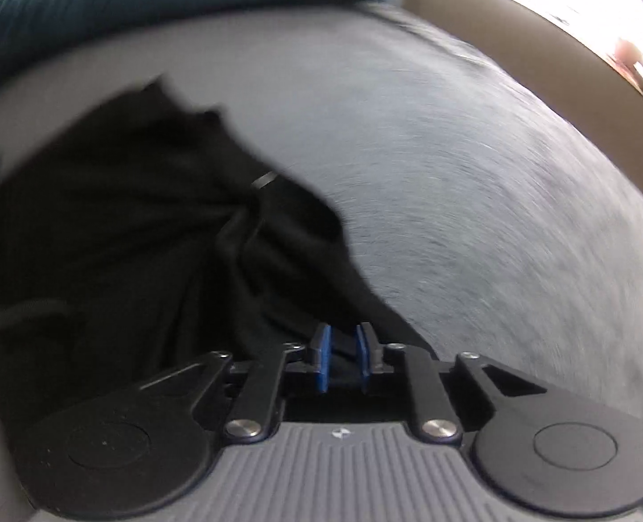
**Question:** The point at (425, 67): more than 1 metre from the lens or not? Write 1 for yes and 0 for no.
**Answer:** 0

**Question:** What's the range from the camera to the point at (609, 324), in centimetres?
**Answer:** approximately 20.7 centimetres

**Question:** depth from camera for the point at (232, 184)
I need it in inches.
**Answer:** approximately 8.1 inches

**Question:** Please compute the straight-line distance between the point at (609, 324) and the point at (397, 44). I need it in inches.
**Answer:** approximately 20.3 inches

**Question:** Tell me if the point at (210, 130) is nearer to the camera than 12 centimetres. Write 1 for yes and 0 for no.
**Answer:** 0

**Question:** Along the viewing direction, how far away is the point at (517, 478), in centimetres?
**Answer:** approximately 3.9 centimetres

